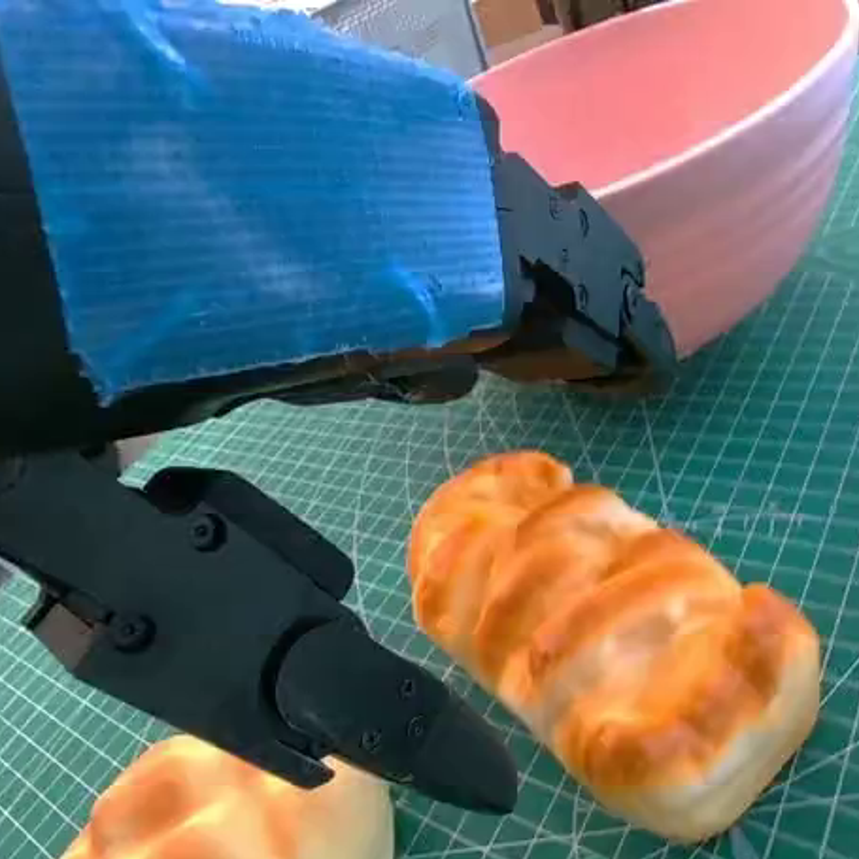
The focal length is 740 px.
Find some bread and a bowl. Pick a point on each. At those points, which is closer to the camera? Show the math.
Bread: at (663, 678), depth ~ 14.3 cm
Bowl: at (697, 112), depth ~ 31.4 cm
Depths: 14.3 < 31.4
Closer to the camera: bread
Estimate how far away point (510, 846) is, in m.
0.172
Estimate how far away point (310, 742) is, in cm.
8.8
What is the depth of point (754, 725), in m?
0.137
